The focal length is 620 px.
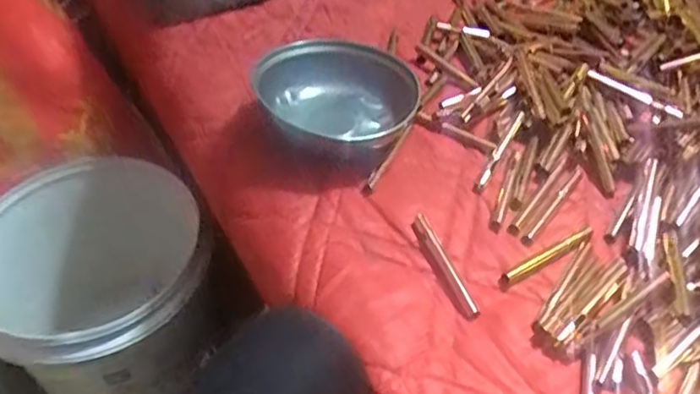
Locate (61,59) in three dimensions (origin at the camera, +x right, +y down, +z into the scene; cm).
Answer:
(-34.3, -16.3, 74.0)

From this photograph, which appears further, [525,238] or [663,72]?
[663,72]

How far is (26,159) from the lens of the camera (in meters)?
0.855

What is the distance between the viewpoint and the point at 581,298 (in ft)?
1.409

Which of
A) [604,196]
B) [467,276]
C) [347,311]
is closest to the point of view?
[347,311]

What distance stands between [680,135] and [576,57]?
0.134 m

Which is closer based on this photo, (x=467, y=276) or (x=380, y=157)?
(x=467, y=276)

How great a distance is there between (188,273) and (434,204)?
0.934 feet

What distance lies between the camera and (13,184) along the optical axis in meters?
0.742

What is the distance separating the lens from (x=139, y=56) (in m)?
0.733

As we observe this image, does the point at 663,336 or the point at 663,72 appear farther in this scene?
the point at 663,72

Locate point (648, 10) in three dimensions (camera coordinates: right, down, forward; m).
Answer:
(0.320, -0.200, 0.670)

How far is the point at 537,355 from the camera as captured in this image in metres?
0.410

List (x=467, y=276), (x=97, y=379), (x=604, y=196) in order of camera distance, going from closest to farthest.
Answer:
(x=467, y=276) < (x=604, y=196) < (x=97, y=379)

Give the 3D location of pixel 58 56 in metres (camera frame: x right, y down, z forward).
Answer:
(-0.337, -0.163, 0.722)

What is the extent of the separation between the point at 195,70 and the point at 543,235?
0.417 meters

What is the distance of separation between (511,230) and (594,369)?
0.405 feet

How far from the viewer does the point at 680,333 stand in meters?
0.411

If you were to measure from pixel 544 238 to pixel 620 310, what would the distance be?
0.274 ft

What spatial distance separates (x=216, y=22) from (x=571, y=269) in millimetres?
436

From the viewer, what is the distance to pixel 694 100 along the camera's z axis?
553 mm

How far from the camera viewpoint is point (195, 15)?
0.652 m

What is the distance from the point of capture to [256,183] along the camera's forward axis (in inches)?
20.31
